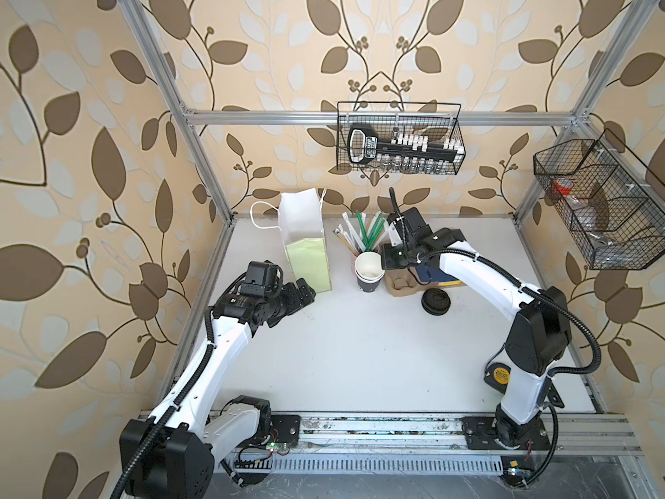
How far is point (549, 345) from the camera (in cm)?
49.2
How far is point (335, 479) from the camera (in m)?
0.700
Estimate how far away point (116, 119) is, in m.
0.703
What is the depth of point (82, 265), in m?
0.622
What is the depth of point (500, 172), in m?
1.106
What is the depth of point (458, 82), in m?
0.868
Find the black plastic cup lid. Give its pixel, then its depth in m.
(435, 301), 0.963 m
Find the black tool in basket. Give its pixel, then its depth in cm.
(364, 147), 86.1 cm
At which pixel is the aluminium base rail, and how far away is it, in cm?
(301, 443), 73.9 cm
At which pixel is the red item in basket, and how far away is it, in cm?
(560, 184), 87.8 cm
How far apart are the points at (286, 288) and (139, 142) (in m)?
0.539
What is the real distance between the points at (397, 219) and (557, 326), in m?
0.352
